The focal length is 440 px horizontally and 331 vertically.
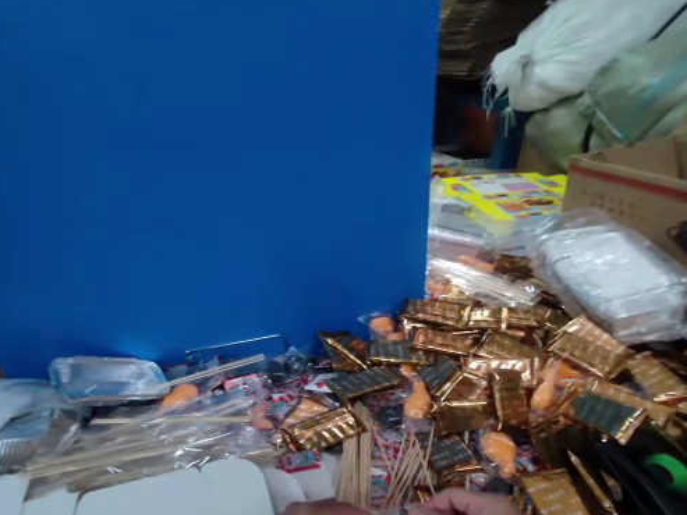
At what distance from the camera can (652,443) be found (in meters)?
0.400

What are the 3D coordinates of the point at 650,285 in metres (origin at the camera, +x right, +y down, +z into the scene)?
(0.397, 0.050, 0.557)

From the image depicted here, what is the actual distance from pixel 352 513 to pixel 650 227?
0.743 metres

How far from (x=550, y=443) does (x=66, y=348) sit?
62.4 cm

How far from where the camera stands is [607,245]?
66.3 cm

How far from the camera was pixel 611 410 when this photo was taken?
0.431 meters

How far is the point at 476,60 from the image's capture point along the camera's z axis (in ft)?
4.694

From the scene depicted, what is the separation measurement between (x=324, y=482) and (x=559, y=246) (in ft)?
1.885

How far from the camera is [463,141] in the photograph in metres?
1.979

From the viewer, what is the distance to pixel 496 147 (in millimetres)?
1776

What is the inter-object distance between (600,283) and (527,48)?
3.287ft

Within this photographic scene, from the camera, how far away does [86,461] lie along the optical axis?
434 millimetres

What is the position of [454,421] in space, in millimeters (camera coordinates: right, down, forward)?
(133, 261, 477)

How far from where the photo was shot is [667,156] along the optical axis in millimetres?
934

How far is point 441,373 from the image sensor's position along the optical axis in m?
0.546

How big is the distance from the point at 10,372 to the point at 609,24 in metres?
1.456

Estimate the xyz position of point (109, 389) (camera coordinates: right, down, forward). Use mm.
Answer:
(-332, 249, 591)
